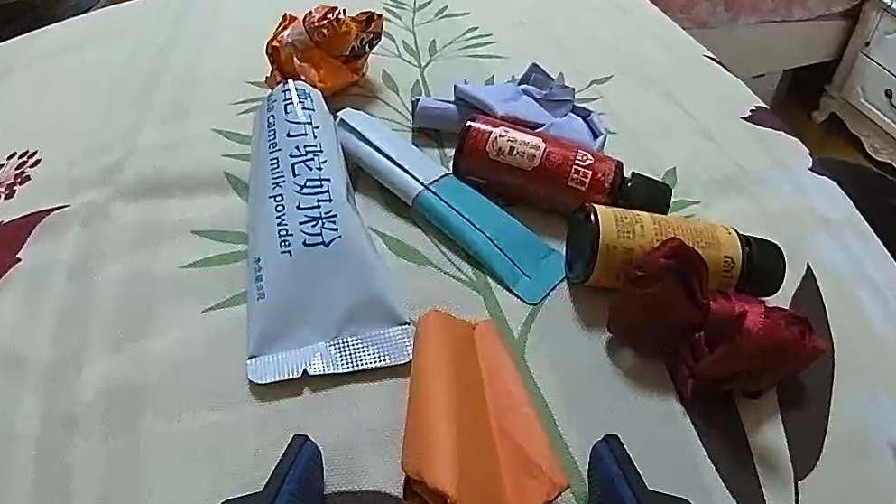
1. Would it be a mistake to describe the red bottle at x=508, y=160 as being to the right of the orange wrapper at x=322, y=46 in this photo?
no
2. If you stood facing the lens, would the orange wrapper be on your right compared to the red bottle at x=508, y=160?
yes
3. If you index the photo as a matrix with rows counted from the top, does the red bottle at x=508, y=160 sit in an earlier row than the orange wrapper?
no
4. Starting a slow upward pan at the bottom of the picture, which would a viewer see before the other: the orange wrapper or the red bottle at x=508, y=160?
the red bottle
